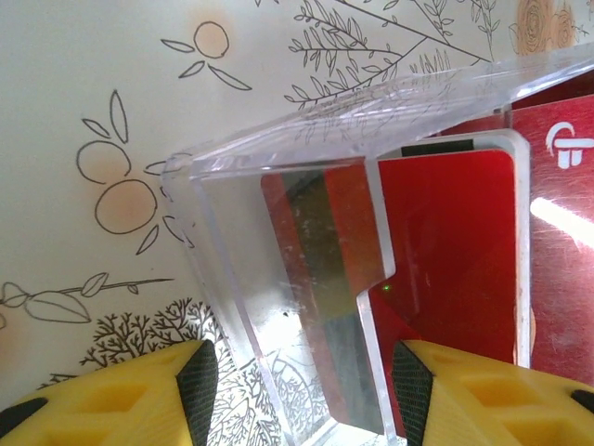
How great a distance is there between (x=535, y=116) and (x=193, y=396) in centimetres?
9.5

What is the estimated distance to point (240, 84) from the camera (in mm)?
89

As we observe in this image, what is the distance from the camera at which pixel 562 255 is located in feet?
0.29

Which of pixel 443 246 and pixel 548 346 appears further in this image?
pixel 548 346

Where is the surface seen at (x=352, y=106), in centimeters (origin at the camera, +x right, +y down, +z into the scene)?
(1.5, -3.3, 10.1)

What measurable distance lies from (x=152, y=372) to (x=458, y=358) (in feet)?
0.21

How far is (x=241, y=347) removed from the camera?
101 mm

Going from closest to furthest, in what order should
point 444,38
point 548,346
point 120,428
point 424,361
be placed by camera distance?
1. point 120,428
2. point 424,361
3. point 548,346
4. point 444,38

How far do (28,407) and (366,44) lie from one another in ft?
0.40

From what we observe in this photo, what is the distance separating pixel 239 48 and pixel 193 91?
0.02 m

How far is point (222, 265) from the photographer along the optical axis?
9.3cm

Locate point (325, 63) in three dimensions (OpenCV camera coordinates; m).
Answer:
(0.007, -0.046, 0.104)

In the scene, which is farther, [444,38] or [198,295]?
[444,38]

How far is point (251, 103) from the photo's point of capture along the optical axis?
91 mm

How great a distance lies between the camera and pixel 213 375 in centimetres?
9.0

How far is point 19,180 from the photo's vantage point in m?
0.07

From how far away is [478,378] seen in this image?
6.9 cm

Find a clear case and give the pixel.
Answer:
(242, 261)
